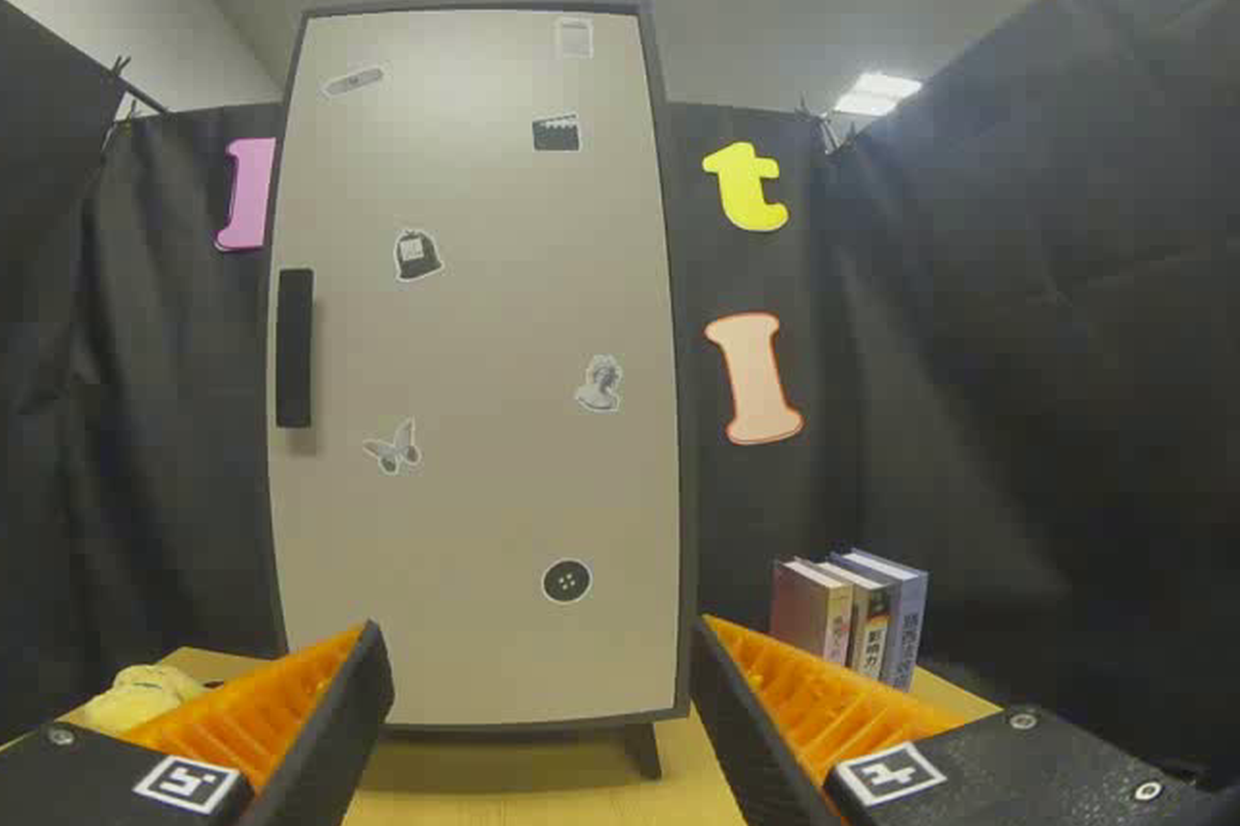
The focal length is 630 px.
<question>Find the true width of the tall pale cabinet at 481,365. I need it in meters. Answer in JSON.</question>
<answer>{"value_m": 0.342}</answer>
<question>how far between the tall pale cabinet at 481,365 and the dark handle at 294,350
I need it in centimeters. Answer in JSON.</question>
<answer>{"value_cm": 15.8}</answer>
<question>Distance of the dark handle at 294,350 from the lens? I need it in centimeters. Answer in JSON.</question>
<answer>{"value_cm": 49.5}</answer>
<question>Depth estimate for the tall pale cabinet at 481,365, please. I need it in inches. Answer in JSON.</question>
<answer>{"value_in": 20.2}</answer>
